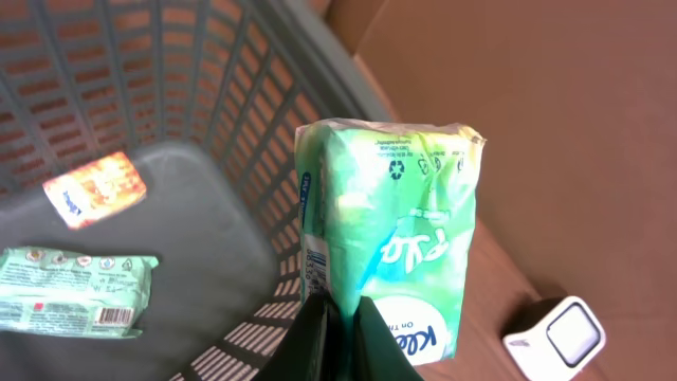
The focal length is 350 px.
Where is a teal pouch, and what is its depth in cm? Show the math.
Position in the image: (74, 295)
Endpoints: (73, 335), (79, 254)
Span in pixels = sqrt((79 - 73)^2 + (335 - 254)^2) = 81 px
True span: about 7.1 cm
Distance from the camera = focal length * true span / span in pixels = 350 * 7.1 / 81 = 30.7 cm
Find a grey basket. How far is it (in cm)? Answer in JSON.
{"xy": [132, 73], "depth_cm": 29.5}
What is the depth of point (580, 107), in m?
0.458
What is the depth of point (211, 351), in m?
0.334
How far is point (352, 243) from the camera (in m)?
0.084
